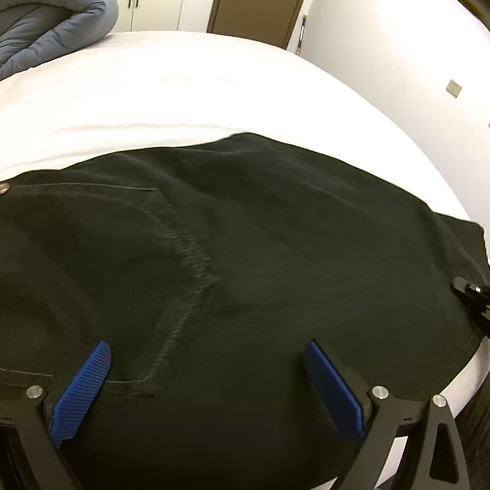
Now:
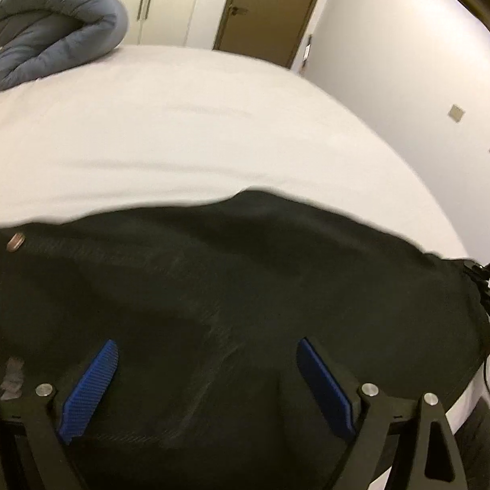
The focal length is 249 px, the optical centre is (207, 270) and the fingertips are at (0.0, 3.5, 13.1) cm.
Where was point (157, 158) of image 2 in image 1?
[143, 118]
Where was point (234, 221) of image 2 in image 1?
[216, 157]
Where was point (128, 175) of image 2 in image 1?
[114, 133]
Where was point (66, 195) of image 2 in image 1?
[52, 155]
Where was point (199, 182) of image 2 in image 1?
[184, 134]
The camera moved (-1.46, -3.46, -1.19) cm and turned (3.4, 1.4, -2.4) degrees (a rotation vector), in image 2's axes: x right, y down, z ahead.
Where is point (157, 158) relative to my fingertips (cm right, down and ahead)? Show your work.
In image 1: (143, 118)
Lens distortion: too large to triangulate
Depth ≈ 24.9 cm
Right of the camera ≈ -5.4 cm
Down from the camera ≈ -12.2 cm
From the fingertips = (right, down, depth) − fingertips = (-5.4, -12.2, 24.9) − (0.0, 3.5, 13.1) = (-5.4, -15.7, 11.8) cm
If I closed now, would that point be between the fingertips? no
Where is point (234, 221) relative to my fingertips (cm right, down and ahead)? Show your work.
In image 1: (216, 157)
Lens distortion: too large to triangulate
Depth ≈ 18.7 cm
Right of the camera = (x − centre x) × depth / focal length = (234 − 207) × 18.7 / 249 = 2.0 cm
Down from the camera = (y − centre y) × depth / focal length = (221 − 270) × 18.7 / 249 = -3.7 cm
From the fingertips = (right, down, depth) − fingertips = (2.0, -3.7, 18.7) − (0.0, 3.5, 13.1) = (2.0, -7.2, 5.6) cm
If I closed now, would that point be between the fingertips? no
